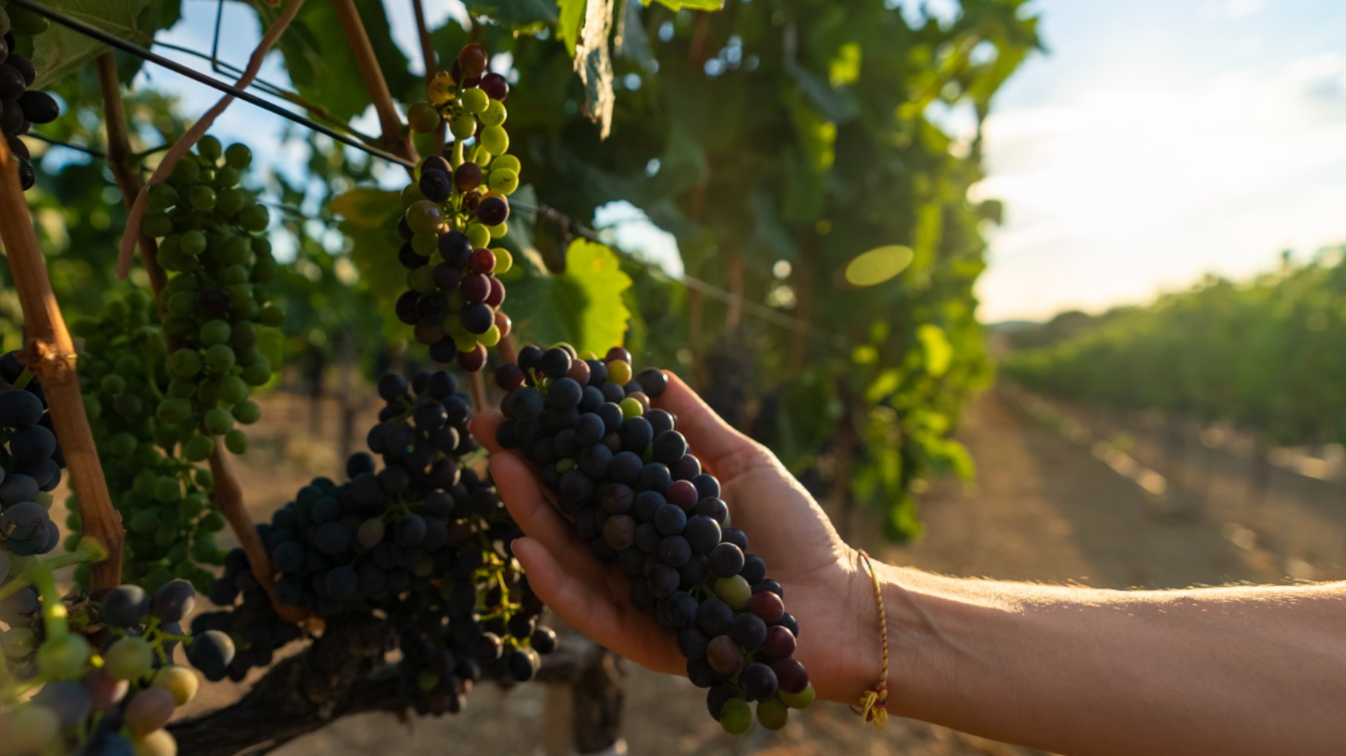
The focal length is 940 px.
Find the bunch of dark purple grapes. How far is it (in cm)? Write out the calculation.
Location: (656, 525)
Opposite edges: (534, 348), (788, 711)
Size in pixels = sqrt((788 - 534)^2 + (711 - 348)^2) = 443 px
Actual size: about 16.3 cm
Distance = focal length * actual size / size in pixels = 940 * 16.3 / 443 = 34.6 cm
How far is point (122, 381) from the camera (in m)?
0.37
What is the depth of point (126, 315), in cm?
39.4
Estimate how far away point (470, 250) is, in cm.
33.5
